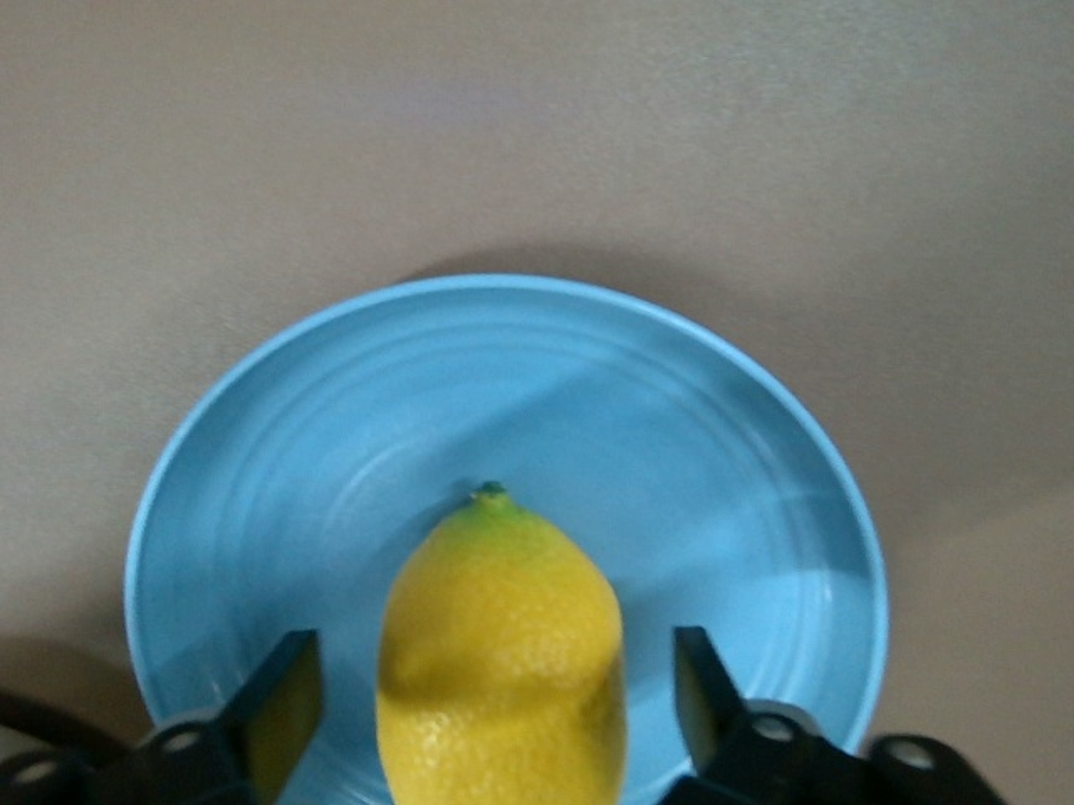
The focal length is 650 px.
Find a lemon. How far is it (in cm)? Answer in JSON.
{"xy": [500, 708], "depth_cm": 13.1}
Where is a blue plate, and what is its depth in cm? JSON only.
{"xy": [625, 423], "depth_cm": 16.9}
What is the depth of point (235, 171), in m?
0.167
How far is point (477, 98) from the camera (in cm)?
16.0
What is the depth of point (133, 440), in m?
0.187
